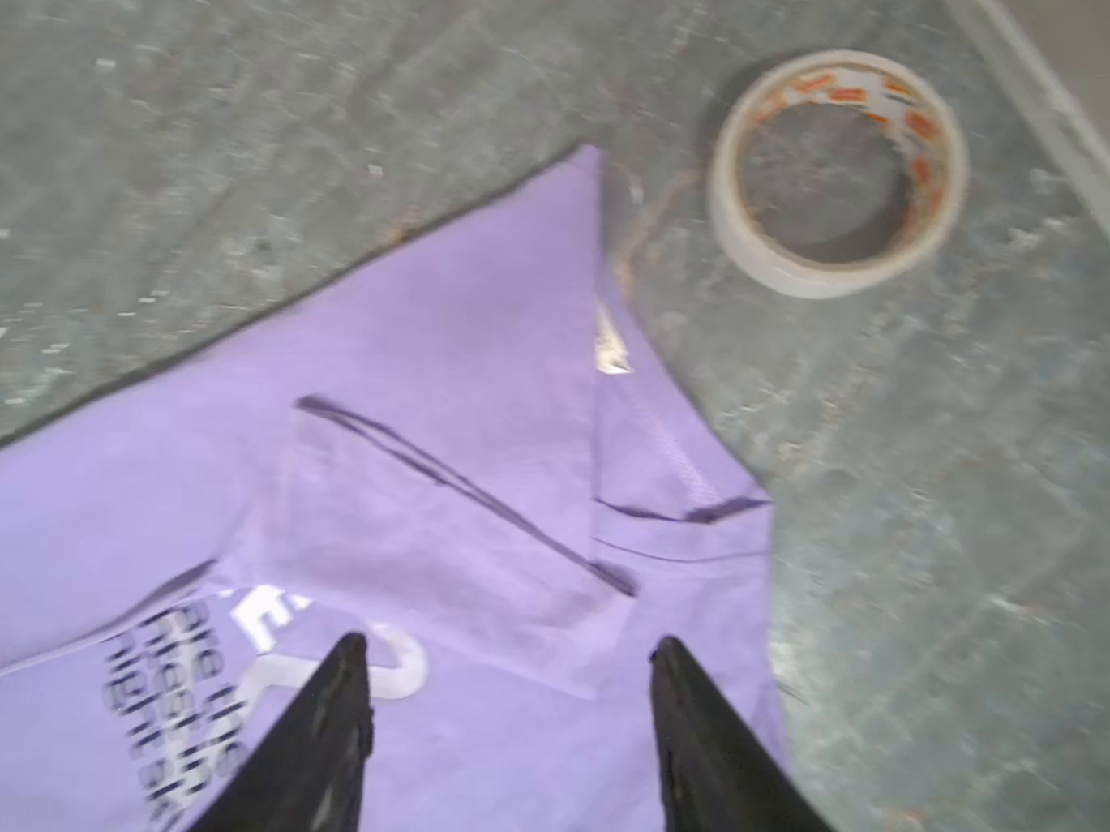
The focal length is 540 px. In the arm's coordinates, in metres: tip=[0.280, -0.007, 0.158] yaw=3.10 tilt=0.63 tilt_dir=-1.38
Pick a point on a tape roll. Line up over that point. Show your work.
Tape roll: at (756, 257)
Going straight down, the gripper lands at: (560, 519)
Error right in the picture ≈ 0.083 m
Error up in the picture ≈ 0.102 m
Picture right, in the arm's axes = (cos(yaw), sin(yaw)) = (cos(3.10), sin(3.10)) = (-0.999, 0.042)
Picture up, in the arm's axes = (-sin(yaw), cos(yaw)) = (-0.042, -0.999)
Move = error right × picture right + error up × picture up = 0.083 × (-0.999, 0.042) + 0.102 × (-0.042, -0.999) = (-0.087, -0.098) m
New position = tip + move = (0.280, -0.007) + (-0.087, -0.098) = (0.193, -0.105) m
Distance to move = √((-0.087)² + (-0.098)²) = 0.131 m
Lined up to begin with (within 0.02 m)? 0.131 ≥ 0.02, so no
